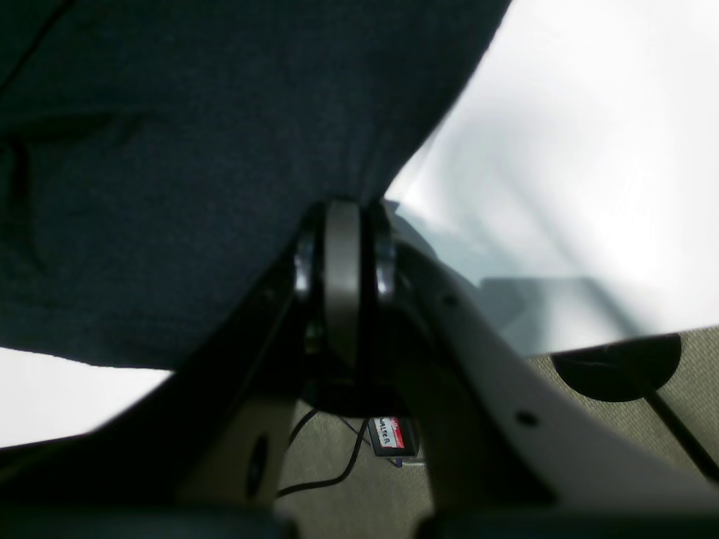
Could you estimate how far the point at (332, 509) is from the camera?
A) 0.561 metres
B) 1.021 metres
B) 1.021 metres

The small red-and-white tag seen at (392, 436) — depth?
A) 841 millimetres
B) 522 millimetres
A) 841 millimetres

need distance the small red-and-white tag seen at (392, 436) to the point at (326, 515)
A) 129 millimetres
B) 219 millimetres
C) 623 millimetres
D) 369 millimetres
D) 369 millimetres

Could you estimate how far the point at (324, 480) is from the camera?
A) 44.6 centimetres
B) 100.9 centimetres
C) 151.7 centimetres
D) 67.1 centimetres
B) 100.9 centimetres

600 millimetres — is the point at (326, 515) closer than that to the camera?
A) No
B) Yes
A) No

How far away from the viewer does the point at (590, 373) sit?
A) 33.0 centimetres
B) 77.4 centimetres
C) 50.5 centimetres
B) 77.4 centimetres

